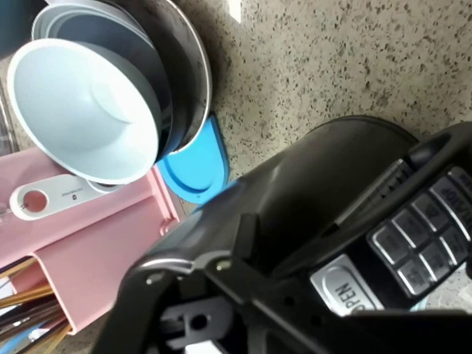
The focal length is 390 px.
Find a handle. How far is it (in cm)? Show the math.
Location: (58, 193)
Opposite edges: (58, 175), (69, 207)
Size in the image = √((69 − 58)² + (207 − 175)²) = 34 px
Physical size ≈ 3.4 cm
Depth = focal length × physical size ÷ size in the image = 390 × 3.4 ÷ 34 = 39.0 cm
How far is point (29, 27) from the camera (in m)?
0.451
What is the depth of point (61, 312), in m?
0.423
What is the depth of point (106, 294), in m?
0.434
